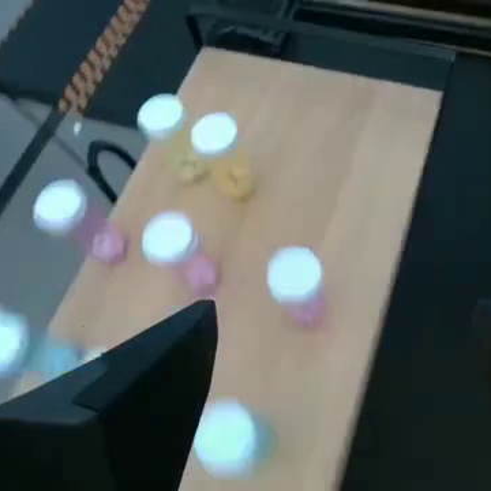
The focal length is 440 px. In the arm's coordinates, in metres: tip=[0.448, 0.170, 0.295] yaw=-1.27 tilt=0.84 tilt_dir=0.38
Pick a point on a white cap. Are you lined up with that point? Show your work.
White cap: at (62, 202)
Spot straight below the gripper: (351, 413)
Offset right in the image ≈ -0.151 m
Offset up in the image ≈ 0.101 m
Image right, in the arm's axes = (cos(yaw), sin(yaw)) = (cos(-1.27), sin(-1.27)) = (0.296, -0.955)
Image up, in the arm's axes = (-sin(yaw), cos(yaw)) = (0.955, 0.296)
Move = offset right · image right + offset up · image up = -0.151 · (0.296, -0.955) + 0.101 · (0.955, 0.296) = (0.052, 0.174) m
Target = tip + move = (0.448, 0.170) + (0.052, 0.174) = (0.500, 0.344) m
Length of the move = √(0.052² + 0.174²) = 0.182 m
Lined up (within 0.02 m)? 0.182 ≥ 0.02, so no
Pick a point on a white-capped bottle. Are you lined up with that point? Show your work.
White-capped bottle: at (218, 152)
Spot straight below the gripper: (351, 413)
Offset right in the image ≈ -0.067 m
Offset up in the image ≈ 0.130 m
Image right, in the arm's axes = (cos(yaw), sin(yaw)) = (cos(-1.27), sin(-1.27)) = (0.296, -0.955)
Image up, in the arm's axes = (-sin(yaw), cos(yaw)) = (0.955, 0.296)
Move = offset right · image right + offset up · image up = -0.067 · (0.296, -0.955) + 0.130 · (0.955, 0.296) = (0.104, 0.102) m
Target = tip + move = (0.448, 0.170) + (0.104, 0.102) = (0.552, 0.272) m
Length of the move = √(0.104² + 0.102²) = 0.146 m
Lined up (within 0.02 m)? 0.146 ≥ 0.02, so no
